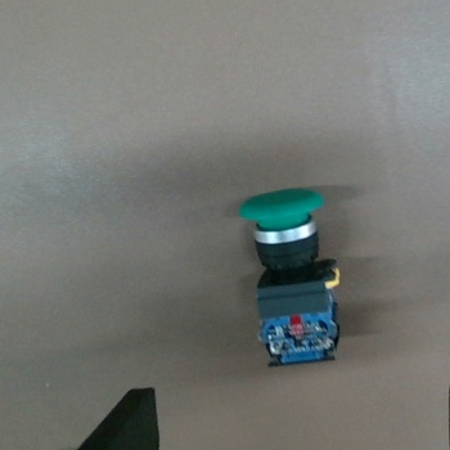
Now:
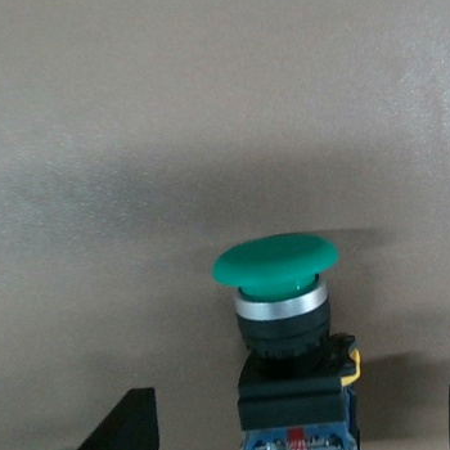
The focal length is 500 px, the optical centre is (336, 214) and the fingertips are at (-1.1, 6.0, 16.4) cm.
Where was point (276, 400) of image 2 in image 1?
[282, 298]
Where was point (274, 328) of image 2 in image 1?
[280, 248]
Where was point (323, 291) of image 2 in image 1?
[313, 225]
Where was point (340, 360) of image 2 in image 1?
[325, 273]
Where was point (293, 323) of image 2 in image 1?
[293, 245]
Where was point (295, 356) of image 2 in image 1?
[294, 268]
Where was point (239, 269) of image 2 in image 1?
[258, 208]
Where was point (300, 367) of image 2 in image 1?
[298, 275]
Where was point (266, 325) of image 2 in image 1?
[275, 247]
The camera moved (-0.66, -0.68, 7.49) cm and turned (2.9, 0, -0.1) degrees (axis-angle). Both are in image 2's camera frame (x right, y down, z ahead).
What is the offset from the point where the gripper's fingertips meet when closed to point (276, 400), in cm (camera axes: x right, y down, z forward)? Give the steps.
Same point in image 1: (282, 298)
Lens distortion: small
With the camera's turn undone = (282, 298) rotated by (-2.9, 0, 0.1) degrees = (281, 324)
Shift in y = 324 - 400 = -76 px
Pixels from centre = 324 - 214 = 110 px
Depth = (focal length * move down - pixels from centre * move ahead) / shift = (500 * (-0.68) - 110 * 7.49) / (-76) = (-340 - 823.9) / (-76) = -1163.9 / (-76) = 15.3 cm
Right of the camera = (x - centre x) * depth / focal length = (276 - 336) * 15.3 / 500 = -1.8 cm
Down from the camera = (y - centre y) * depth / focal length = (400 - 214) * 15.3 / 500 = 5.7 cm
Offset = (right, down, depth) - fingertips = (-1.8, 5.7, 15.3) - (-1.1, 6.0, 16.4) = (-0.7, -0.3, -1.1) cm
Is that point where the fingertips would close? yes
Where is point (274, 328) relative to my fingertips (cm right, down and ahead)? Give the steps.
Same point in image 1: (280, 248)
Lens distortion: small
With the camera's turn undone = (280, 248) rotated by (-2.9, 0, 0.1) degrees = (280, 273)
Shift in y = 273 - 328 = -55 px
Pixels from centre = 273 - 214 = 59 px
Depth = (focal length * move down - pixels from centre * move ahead) / shift = (500 * (-0.68) - 59 * 7.49) / (-55) = (-340 - 441.91) / (-55) = -781.91 / (-55) = 14.2 cm
Right of the camera = (x - centre x) * depth / focal length = (274 - 336) * 14.2 / 500 = -1.8 cm
Down from the camera = (y - centre y) * depth / focal length = (328 - 214) * 14.2 / 500 = 3.2 cm
Offset = (right, down, depth) - fingertips = (-1.8, 3.2, 14.2) - (-1.1, 6.0, 16.4) = (-0.7, -2.8, -2.2) cm
Is that point where the fingertips would close? no
